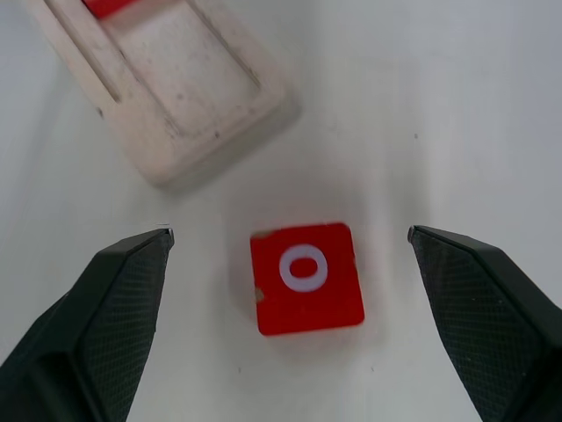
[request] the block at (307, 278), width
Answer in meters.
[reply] roughly 0.032 m
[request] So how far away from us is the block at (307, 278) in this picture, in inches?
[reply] 4.3 in from the camera.
